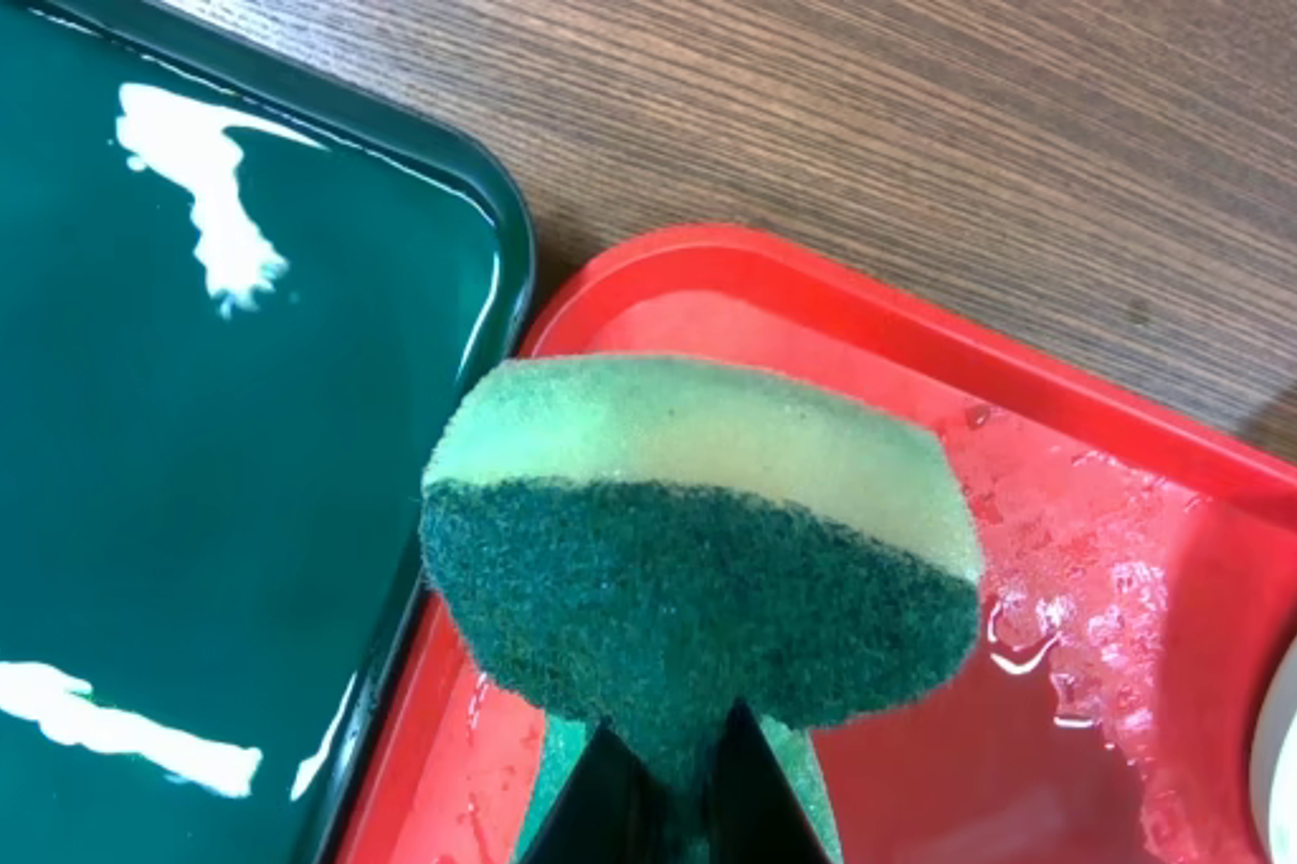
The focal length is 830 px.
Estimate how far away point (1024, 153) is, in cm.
21.6
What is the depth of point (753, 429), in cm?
8.0
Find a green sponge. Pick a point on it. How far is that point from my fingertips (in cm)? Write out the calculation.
Where the fingertips would meet: pixel (676, 749), depth ≈ 9.5 cm
Green sponge: pixel (700, 548), depth ≈ 7.8 cm
Forward = object depth − fingertip depth = 7.8 − 9.5 = -1.7 cm
Right of the fingertips ≈ 0.2 cm
Down from the fingertips ≈ -2.5 cm
Distance = √(forward² + right² + down²) = √((-1.7)² + 0.2² + (-2.5)²) = 3.0 cm
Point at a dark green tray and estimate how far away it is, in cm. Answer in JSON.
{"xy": [155, 421], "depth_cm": 19.2}
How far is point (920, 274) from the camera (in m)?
0.218
